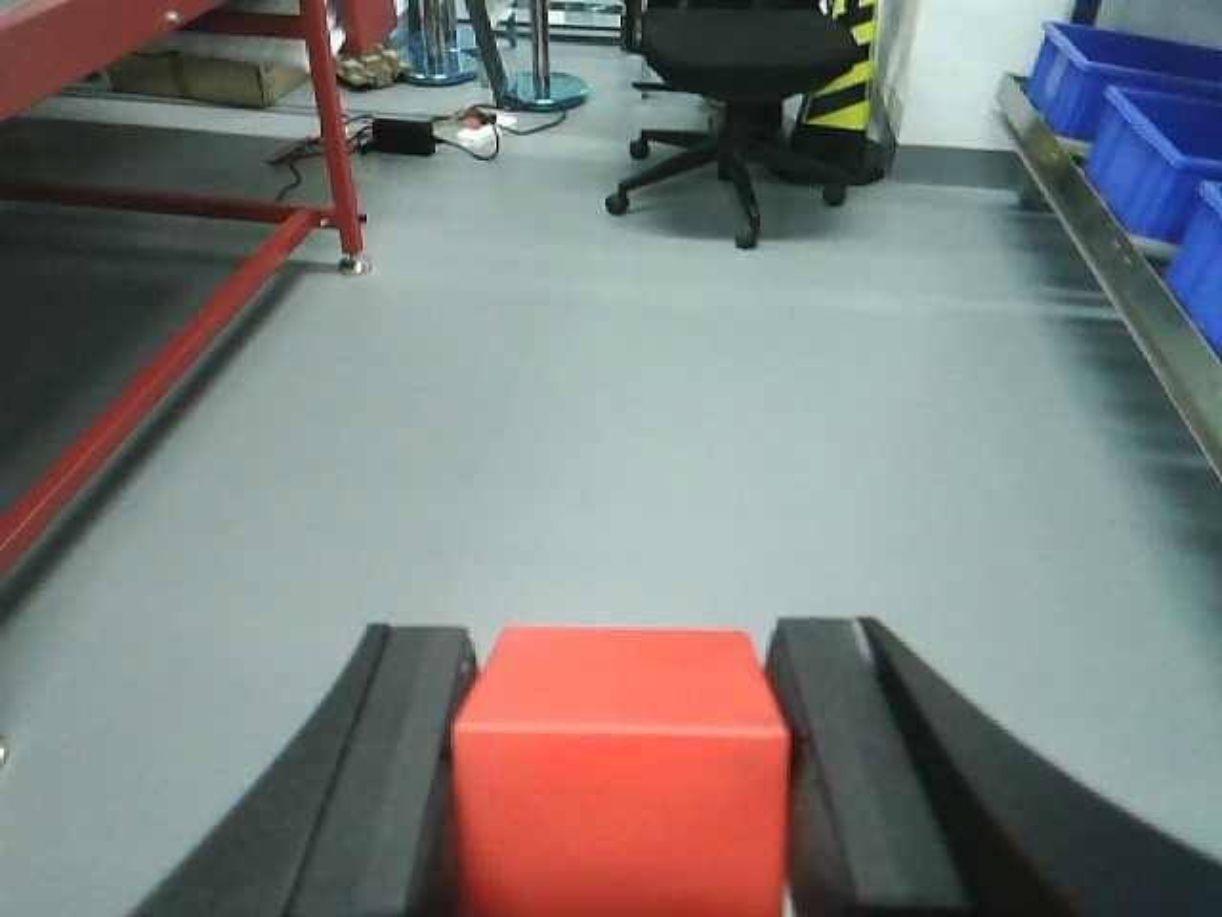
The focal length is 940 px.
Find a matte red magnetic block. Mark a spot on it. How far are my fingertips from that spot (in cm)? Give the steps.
Where the fingertips would meet: pixel (611, 660), depth ≈ 12.0 cm
Matte red magnetic block: pixel (621, 755), depth ≈ 9.4 cm
Ahead = object depth - fingertip depth = 9.4 - 12.0 = -2.6 cm
Right of the fingertips ≈ 0.1 cm
Down from the fingertips ≈ 0.3 cm
Distance = sqrt(ahead^2 + right^2 + down^2) = sqrt((-2.6)^2 + 0.1^2 + 0.3^2) = 2.6 cm
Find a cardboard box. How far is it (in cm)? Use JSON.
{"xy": [176, 75], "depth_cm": 310.0}
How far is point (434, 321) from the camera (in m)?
2.02
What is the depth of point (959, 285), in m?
2.24
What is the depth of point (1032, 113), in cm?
222.4
